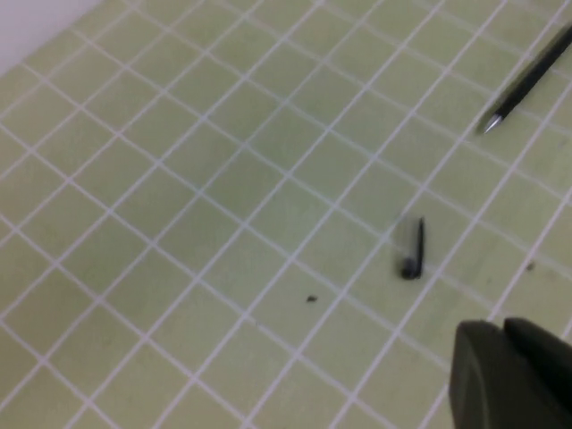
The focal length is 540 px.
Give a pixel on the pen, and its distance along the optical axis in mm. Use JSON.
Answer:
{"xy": [528, 79], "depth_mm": 390}

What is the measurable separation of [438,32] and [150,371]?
319mm

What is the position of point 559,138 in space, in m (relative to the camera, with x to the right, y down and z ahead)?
(0.190, -0.058, 0.374)

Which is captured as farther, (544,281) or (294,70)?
(294,70)

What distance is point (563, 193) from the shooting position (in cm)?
35.6

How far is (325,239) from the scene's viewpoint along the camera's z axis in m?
0.348

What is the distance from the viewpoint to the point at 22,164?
1.242ft

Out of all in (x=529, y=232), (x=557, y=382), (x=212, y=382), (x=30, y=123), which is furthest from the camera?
(x=30, y=123)

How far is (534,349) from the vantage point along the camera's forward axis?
9.5 cm

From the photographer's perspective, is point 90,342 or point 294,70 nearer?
point 90,342

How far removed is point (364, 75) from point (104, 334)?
254 mm

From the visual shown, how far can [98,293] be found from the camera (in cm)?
33.8

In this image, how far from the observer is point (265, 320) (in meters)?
0.327

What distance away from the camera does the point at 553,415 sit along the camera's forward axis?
74 mm

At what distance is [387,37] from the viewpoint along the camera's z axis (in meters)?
0.415

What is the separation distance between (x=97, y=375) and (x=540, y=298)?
0.266 m

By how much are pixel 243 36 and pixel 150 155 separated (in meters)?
0.123

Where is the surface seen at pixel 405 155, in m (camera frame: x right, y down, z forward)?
(0.084, -0.046, 0.372)

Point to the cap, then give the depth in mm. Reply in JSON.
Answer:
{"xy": [420, 253], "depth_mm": 340}
